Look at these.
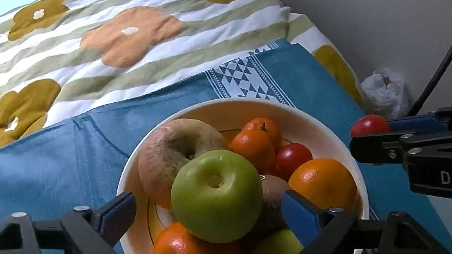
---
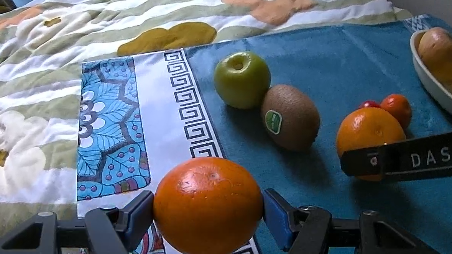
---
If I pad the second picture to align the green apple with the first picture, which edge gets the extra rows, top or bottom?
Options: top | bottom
top
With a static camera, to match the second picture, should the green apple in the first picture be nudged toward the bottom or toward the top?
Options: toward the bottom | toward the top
toward the top
